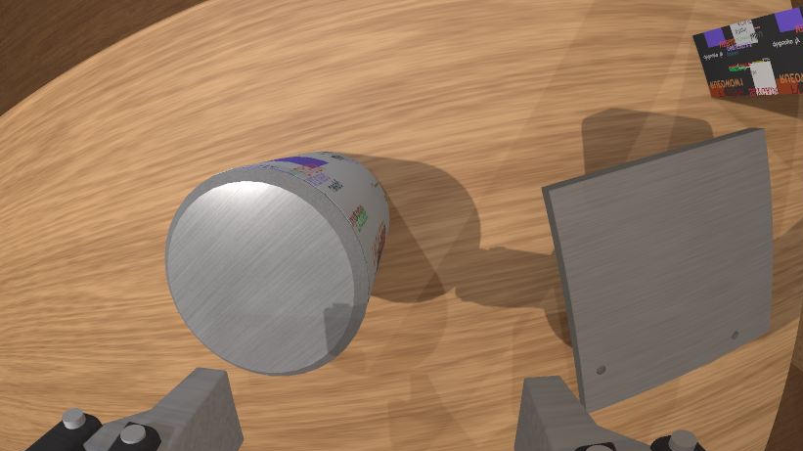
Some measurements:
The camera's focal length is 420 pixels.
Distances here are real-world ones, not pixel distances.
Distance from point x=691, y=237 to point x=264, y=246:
23.7 cm
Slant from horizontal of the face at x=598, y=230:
0°
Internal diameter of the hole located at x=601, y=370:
0.7 cm
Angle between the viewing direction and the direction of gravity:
13°
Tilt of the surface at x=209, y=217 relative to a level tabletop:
0°
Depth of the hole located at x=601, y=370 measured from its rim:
0.4 cm
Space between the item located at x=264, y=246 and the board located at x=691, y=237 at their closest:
8.6 cm
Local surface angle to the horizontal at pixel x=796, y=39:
90°
